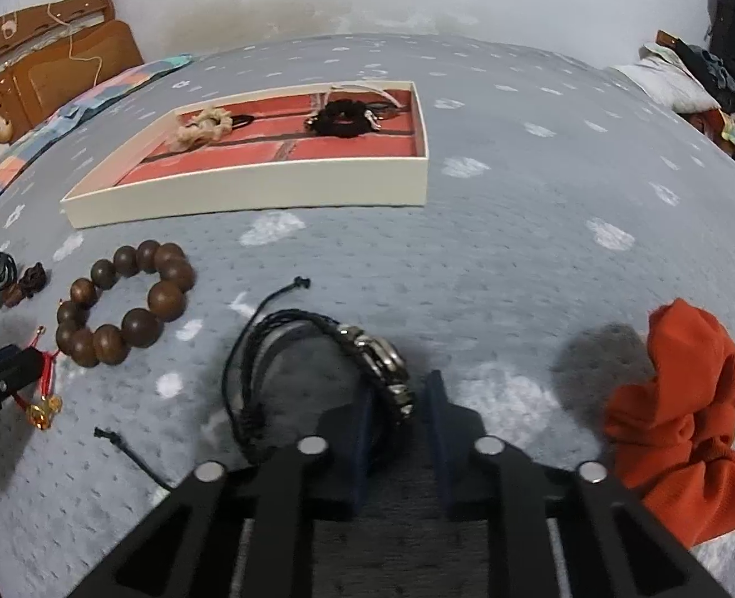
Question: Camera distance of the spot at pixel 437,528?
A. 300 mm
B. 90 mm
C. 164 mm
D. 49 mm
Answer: B

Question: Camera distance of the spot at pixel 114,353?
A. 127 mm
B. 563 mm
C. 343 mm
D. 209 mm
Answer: A

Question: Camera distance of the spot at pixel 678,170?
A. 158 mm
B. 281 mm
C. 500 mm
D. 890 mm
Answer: B

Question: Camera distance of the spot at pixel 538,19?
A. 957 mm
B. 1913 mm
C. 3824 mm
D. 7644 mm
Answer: A

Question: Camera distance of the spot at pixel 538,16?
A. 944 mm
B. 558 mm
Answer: A

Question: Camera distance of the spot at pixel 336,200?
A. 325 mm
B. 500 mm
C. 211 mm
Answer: C

